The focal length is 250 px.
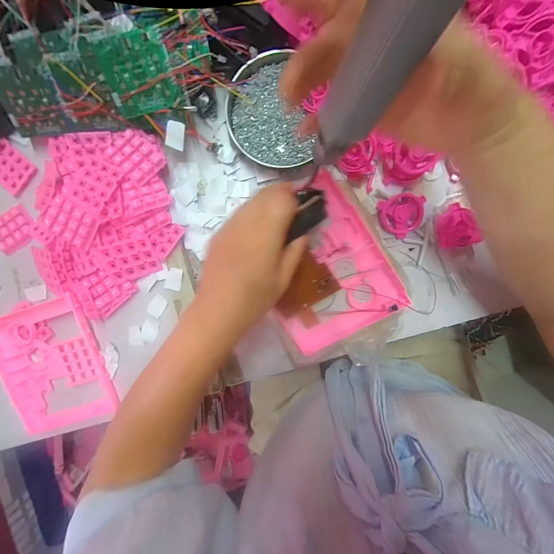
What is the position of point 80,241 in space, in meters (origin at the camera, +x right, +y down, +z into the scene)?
(-0.233, -0.042, 0.296)

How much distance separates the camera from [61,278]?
31.3cm

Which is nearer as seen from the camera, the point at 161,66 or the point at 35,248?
the point at 161,66

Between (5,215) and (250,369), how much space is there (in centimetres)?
38.6

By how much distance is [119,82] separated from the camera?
27.1cm

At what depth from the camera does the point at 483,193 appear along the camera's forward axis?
19.8cm

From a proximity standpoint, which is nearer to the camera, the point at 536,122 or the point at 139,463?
the point at 536,122

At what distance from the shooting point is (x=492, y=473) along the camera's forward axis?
6.93 inches

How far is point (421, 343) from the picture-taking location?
15.32 inches

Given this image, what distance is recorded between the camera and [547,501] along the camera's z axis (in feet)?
0.504

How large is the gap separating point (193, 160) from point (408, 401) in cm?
37.9

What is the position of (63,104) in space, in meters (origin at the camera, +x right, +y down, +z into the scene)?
(-0.251, -0.203, 0.294)

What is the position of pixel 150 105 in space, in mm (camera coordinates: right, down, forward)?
(-144, -195, 283)

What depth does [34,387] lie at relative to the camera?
1.122 feet

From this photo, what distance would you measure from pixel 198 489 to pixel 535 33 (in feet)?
1.756

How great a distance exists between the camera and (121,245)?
30.1cm

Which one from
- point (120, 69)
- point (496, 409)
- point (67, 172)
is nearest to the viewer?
point (496, 409)

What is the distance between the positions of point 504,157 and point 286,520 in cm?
29.5

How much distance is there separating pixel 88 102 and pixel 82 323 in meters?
0.264

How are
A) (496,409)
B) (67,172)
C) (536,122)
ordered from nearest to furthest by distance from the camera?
(536,122), (496,409), (67,172)

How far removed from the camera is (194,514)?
0.199m

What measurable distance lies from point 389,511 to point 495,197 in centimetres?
23.6
